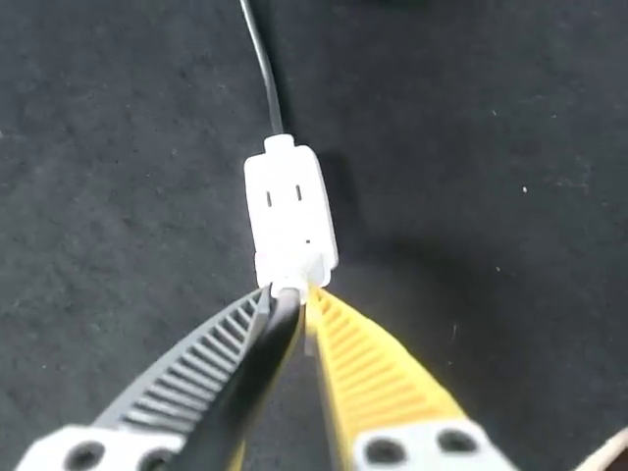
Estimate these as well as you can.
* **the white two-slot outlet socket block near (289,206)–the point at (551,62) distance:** 12.3 cm.
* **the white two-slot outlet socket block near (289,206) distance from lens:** 16.1 cm.
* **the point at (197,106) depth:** 20.1 cm.
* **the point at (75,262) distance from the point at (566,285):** 21.5 cm.
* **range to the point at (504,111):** 18.3 cm.
